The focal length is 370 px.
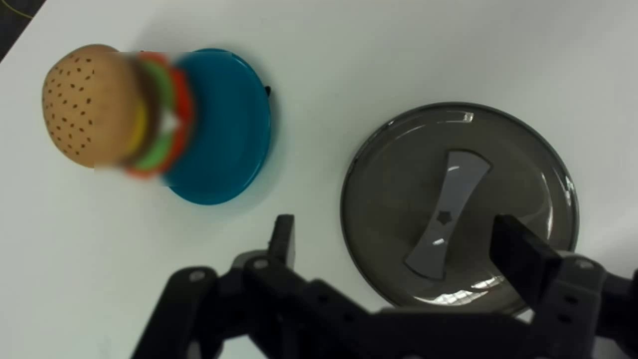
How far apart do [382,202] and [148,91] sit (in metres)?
0.143

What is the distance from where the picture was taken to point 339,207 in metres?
0.215

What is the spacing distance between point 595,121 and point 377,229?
11.5 cm

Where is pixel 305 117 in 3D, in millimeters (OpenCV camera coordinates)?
(-9, -38, 221)

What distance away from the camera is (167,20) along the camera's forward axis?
0.257 m

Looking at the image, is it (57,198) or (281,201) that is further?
(57,198)

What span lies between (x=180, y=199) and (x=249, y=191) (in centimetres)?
5.7

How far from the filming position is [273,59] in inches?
8.95

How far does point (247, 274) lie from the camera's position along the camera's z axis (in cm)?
11.1

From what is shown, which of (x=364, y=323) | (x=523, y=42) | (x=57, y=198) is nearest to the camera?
(x=364, y=323)

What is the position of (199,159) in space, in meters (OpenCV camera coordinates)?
(-0.081, -0.014, 0.244)

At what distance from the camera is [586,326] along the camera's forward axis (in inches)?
3.25

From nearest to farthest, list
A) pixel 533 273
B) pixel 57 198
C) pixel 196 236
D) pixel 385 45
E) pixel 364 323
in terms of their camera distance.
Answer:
pixel 364 323 < pixel 533 273 < pixel 385 45 < pixel 196 236 < pixel 57 198

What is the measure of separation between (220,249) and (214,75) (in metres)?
0.114

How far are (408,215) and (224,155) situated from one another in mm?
122

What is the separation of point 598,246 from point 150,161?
239 millimetres

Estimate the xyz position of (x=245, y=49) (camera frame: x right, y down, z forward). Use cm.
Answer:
(-4.8, -8.4, 23.5)

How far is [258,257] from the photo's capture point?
0.117m

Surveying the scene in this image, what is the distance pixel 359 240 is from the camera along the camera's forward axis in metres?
0.209

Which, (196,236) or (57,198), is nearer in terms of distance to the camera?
(196,236)

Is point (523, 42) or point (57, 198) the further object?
point (57, 198)

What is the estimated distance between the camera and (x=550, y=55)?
0.572ft

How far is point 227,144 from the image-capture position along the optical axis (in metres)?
0.235
